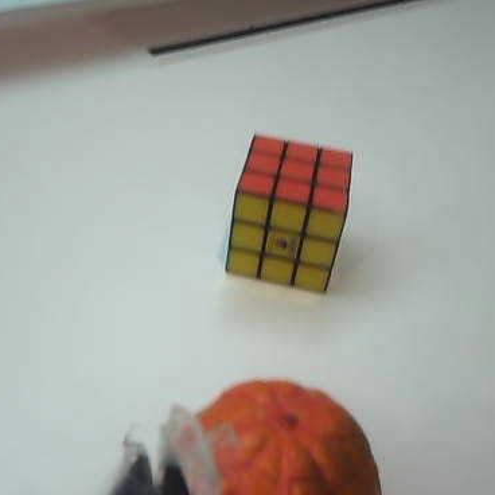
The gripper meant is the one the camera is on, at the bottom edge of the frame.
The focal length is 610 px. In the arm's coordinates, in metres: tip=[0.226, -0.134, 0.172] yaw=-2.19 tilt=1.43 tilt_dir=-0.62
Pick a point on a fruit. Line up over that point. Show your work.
Fruit: pixel (299, 472)
Going straight down, the gripper lands: below the picture
Error right in the picture ≈ 0.036 m
Error up in the picture ≈ 0.051 m
Picture right, in the arm's axes = (cos(yaw), sin(yaw)) = (cos(-2.19), sin(-2.19)) = (-0.580, -0.814)
Picture up, in the arm's axes = (-sin(yaw), cos(yaw)) = (0.814, -0.580)
Move = error right × picture right + error up × picture up = 0.036 × (-0.580, -0.814) + 0.051 × (0.814, -0.580) = (0.021, -0.059) m
Goal = tip + move = (0.226, -0.134) + (0.021, -0.059) = (0.247, -0.193) m
Distance to move = √(0.021² + (-0.059)²) = 0.063 m
Lined up to begin with (within 0.02 m)? 0.063 ≥ 0.02, so no
